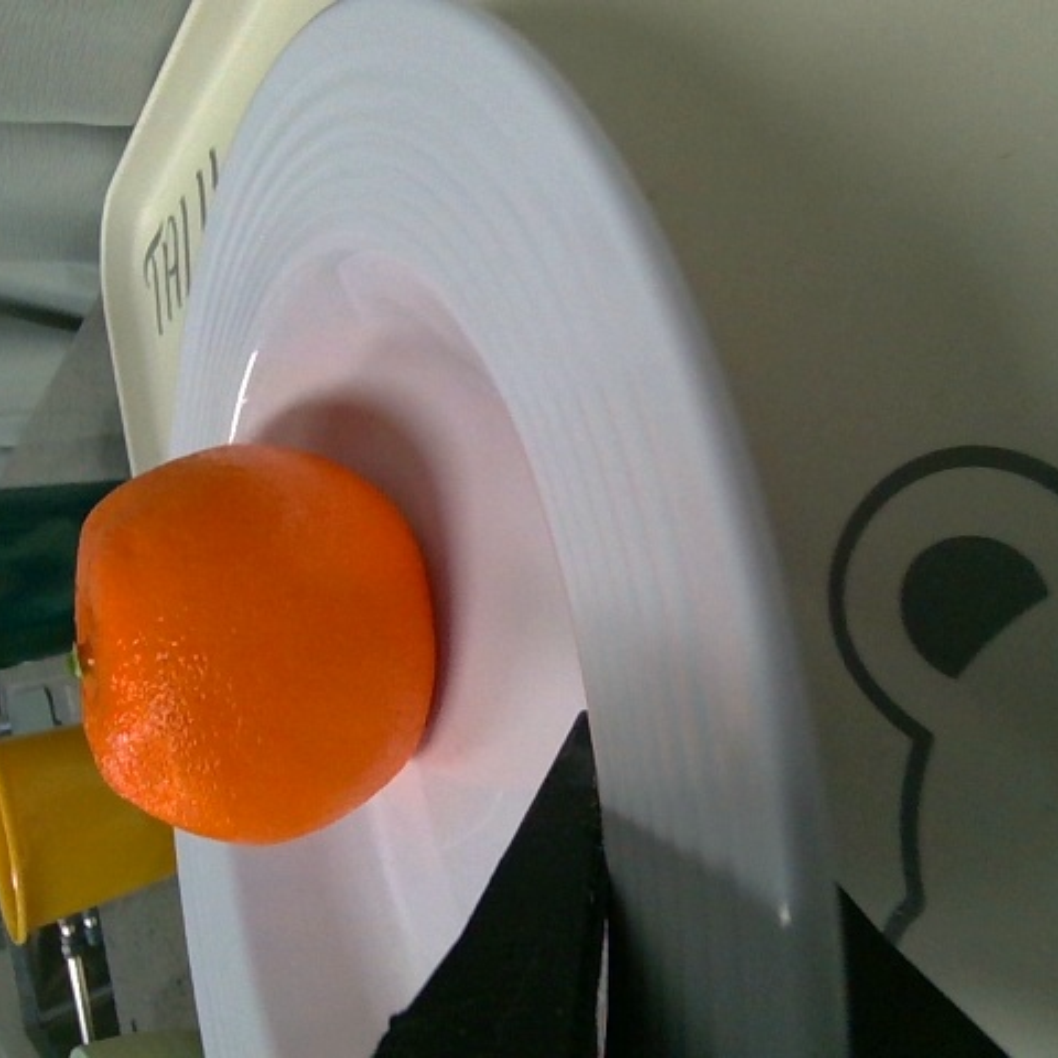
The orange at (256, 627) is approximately 58 mm in width.
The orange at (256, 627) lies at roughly 137 mm from the camera.
